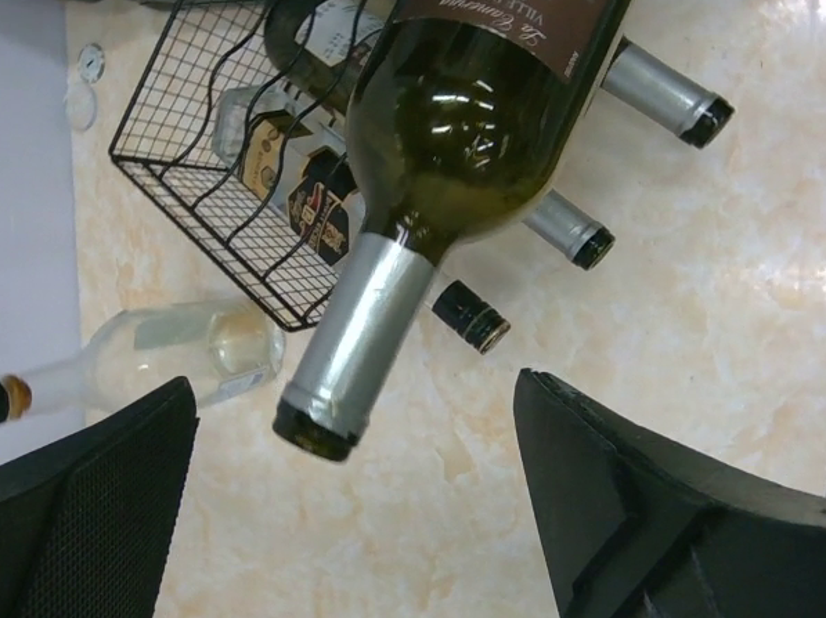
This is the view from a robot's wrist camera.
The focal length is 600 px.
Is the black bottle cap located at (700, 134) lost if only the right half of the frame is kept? no
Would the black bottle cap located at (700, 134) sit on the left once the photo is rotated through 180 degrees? yes
